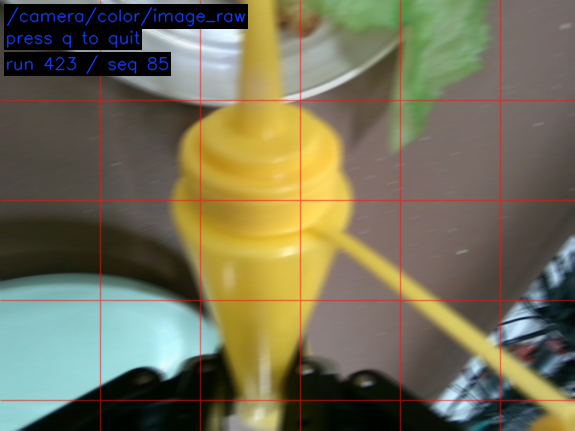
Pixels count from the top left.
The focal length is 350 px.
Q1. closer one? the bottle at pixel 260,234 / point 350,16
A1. the bottle at pixel 260,234

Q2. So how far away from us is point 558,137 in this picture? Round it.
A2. 28 centimeters

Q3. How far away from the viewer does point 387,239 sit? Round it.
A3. 28 centimeters

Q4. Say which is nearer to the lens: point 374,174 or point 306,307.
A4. point 306,307

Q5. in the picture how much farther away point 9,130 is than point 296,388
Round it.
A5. 5 centimeters

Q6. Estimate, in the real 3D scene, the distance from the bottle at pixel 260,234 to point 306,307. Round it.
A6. 3 centimeters

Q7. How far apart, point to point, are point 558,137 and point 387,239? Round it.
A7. 16 centimeters

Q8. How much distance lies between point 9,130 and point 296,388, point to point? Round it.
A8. 16 centimeters

